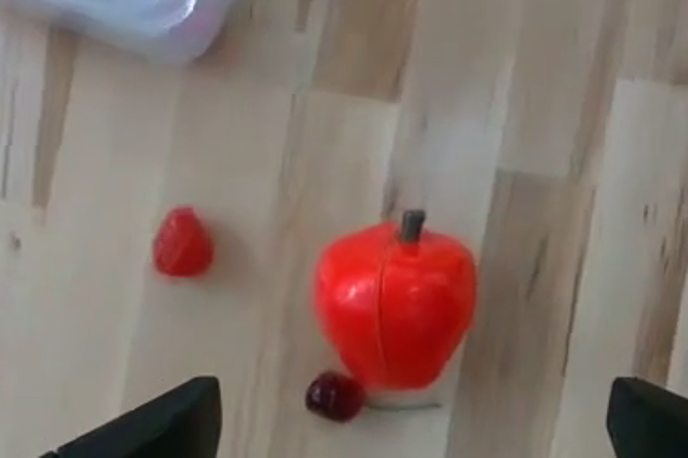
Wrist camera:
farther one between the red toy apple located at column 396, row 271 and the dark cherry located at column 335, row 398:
the dark cherry
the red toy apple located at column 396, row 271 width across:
6 cm
